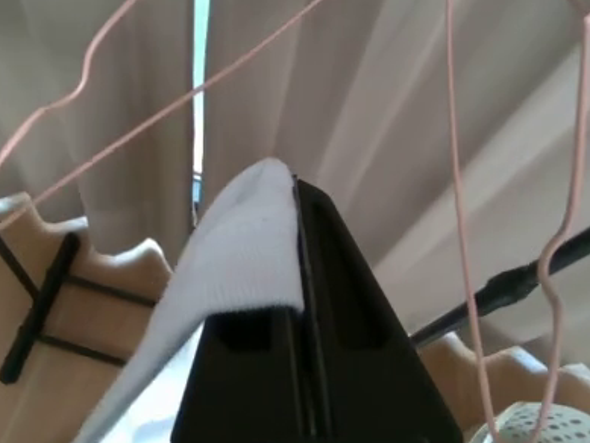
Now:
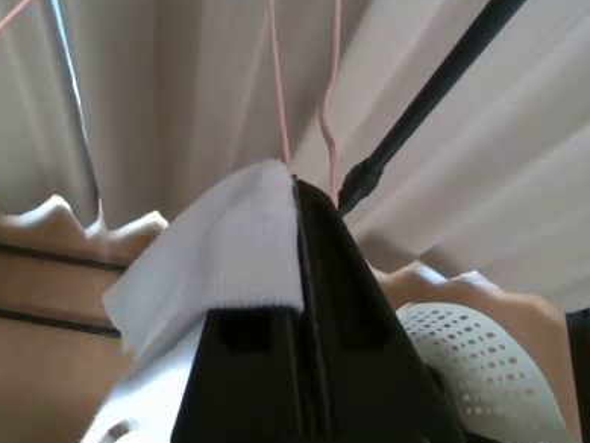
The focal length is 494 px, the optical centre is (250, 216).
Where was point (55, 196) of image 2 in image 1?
[148, 239]
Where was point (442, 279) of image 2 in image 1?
[542, 368]
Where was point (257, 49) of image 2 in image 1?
[385, 127]
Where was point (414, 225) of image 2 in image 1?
[522, 311]
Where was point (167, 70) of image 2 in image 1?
[289, 140]
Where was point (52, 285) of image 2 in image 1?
[137, 329]
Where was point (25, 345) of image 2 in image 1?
[105, 386]
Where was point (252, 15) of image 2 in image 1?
[389, 97]
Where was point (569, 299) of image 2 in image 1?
out of view
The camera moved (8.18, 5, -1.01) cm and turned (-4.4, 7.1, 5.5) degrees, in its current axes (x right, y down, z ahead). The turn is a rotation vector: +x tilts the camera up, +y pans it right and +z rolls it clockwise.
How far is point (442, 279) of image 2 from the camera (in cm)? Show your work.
Same point in image 1: (542, 368)
Lens distortion: small
Without the rotation = (542, 368) rotated by (4.4, -7.1, -5.5) degrees = (471, 296)
Disparity in x = 471 - 442 = 29 px
Pixels from centre = 471 - 250 = 221 px
Depth = (focal length * move right - pixels from centre * move ahead) / disparity = (494 * 8.18 - 221 * (-1.01)) / 29 = (4040.92 - (-223.21)) / 29 = 4264.13 / 29 = 147.0 cm
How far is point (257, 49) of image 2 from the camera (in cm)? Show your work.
Same point in image 1: (385, 127)
Lens distortion: small
Without the rotation = (385, 127) rotated by (4.4, -7.1, -5.5) degrees = (312, 80)
Disparity in x = 312 - 257 = 55 px
Pixels from centre = 312 - 250 = 62 px
Depth = (focal length * move right - pixels from centre * move ahead) / disparity = (494 * 8.18 - 62 * (-1.01)) / 55 = (4040.92 - (-62.62)) / 55 = 4103.54 / 55 = 74.6 cm
